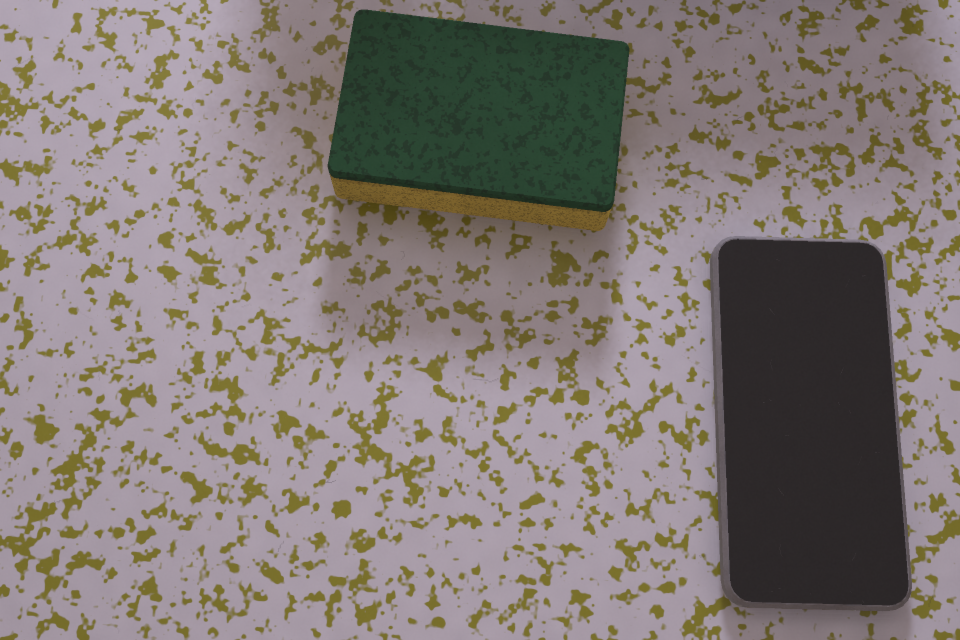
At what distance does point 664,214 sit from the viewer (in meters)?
0.461

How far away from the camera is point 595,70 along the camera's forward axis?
1.464 ft

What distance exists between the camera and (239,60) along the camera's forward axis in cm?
47.6

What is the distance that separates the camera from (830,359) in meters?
0.437

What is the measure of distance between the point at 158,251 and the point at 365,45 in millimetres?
119

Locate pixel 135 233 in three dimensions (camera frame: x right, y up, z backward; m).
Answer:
(-0.141, 0.035, -0.454)

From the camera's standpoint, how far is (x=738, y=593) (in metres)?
0.412

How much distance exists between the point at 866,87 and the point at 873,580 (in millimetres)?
209

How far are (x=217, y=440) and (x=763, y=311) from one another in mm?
222

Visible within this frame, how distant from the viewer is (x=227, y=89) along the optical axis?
0.472m

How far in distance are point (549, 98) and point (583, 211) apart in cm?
4.8

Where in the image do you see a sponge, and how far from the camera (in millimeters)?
(479, 120), 439 millimeters

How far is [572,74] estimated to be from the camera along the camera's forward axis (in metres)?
0.445

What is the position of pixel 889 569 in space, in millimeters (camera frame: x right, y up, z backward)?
(154, -94, -415)

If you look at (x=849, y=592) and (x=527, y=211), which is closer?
(x=849, y=592)

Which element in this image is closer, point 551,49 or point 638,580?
point 638,580

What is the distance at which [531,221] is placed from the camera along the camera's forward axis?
1.492 ft
